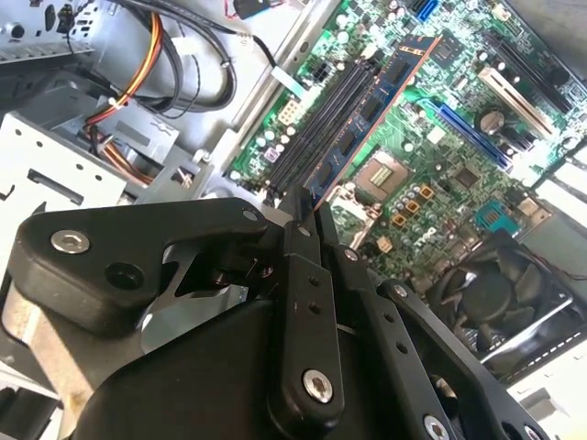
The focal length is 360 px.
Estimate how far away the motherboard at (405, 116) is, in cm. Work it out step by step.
Actual size ≈ 25.3 cm
Edges: (309, 51), (548, 213)
Size in the image = √((548 − 309)² + (213 − 51)²) = 289 px
Distance = focal length × actual size / size in the image = 360 × 25.3 / 289 = 31.5 cm
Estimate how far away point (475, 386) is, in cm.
8.4
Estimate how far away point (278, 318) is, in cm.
7.9
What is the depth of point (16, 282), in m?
0.07
